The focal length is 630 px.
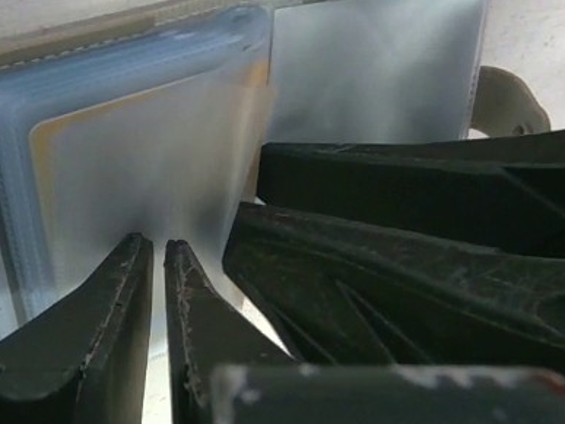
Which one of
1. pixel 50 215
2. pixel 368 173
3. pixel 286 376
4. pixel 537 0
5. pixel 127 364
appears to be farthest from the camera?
pixel 537 0

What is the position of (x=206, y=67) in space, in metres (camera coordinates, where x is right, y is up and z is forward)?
(-0.017, 0.032, 0.139)

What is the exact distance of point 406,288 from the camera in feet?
0.40

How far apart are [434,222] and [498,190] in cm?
1.7

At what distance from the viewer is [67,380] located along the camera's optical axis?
0.06m

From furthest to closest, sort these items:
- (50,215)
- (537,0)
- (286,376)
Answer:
(537,0) → (50,215) → (286,376)

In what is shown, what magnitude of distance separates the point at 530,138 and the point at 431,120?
4.2 cm

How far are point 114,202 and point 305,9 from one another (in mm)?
63

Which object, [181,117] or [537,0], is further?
[537,0]

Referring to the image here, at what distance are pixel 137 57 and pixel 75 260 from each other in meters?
0.05

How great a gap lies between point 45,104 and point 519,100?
145 mm

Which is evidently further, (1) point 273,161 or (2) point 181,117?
(1) point 273,161

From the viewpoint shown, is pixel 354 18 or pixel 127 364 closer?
pixel 127 364

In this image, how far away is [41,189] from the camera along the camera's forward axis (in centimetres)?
12.9

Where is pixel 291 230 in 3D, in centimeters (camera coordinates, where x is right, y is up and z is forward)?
(0.1, -0.4, 13.6)

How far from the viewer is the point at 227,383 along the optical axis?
34mm

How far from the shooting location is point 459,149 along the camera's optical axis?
151 millimetres

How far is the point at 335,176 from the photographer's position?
0.521 ft

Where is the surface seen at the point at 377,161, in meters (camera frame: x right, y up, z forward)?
(0.021, 0.012, 0.153)

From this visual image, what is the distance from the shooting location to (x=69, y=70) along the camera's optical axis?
122 mm

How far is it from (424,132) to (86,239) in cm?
10.1

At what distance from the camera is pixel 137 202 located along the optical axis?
0.14 metres

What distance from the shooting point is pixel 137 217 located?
5.81 inches
